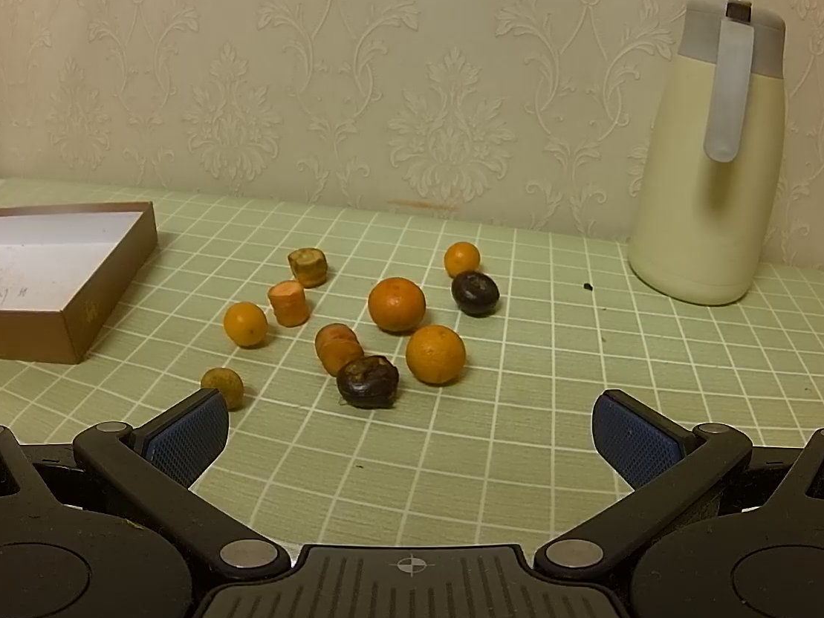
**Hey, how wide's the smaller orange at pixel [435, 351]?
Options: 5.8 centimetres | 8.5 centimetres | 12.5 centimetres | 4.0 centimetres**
4.0 centimetres

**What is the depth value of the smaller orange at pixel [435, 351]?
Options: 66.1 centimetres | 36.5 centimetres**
36.5 centimetres

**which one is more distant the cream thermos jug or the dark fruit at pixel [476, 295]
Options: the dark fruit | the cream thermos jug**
the dark fruit

